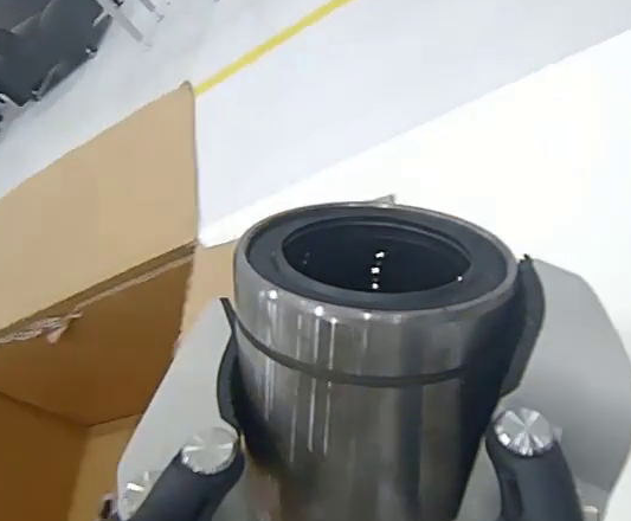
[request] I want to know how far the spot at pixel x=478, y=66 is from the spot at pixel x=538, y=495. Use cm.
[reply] 167.4 centimeters
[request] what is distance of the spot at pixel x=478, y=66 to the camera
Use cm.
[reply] 159.4 centimeters
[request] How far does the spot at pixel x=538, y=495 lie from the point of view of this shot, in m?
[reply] 0.071 meters
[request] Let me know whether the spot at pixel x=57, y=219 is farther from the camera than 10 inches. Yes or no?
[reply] yes
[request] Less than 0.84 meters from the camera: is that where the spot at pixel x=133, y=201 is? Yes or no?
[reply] yes
